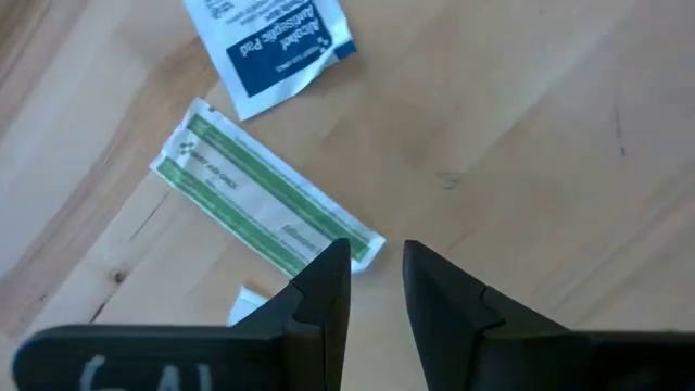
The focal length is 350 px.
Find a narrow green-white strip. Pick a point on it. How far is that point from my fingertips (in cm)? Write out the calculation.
Where the fingertips would meet: pixel (382, 260), depth ≈ 11.0 cm
Narrow green-white strip: pixel (261, 201), depth ≈ 13.5 cm
Forward = object depth − fingertip depth = 13.5 − 11.0 = 2.5 cm
Right of the fingertips ≈ -4.4 cm
Down from the fingertips ≈ -1.8 cm
Distance = √(forward² + right² + down²) = √(2.5² + (-4.4)² + (-1.8)²) = 5.4 cm
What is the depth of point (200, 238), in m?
0.141
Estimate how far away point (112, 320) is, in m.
0.153
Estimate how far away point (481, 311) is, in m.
0.064
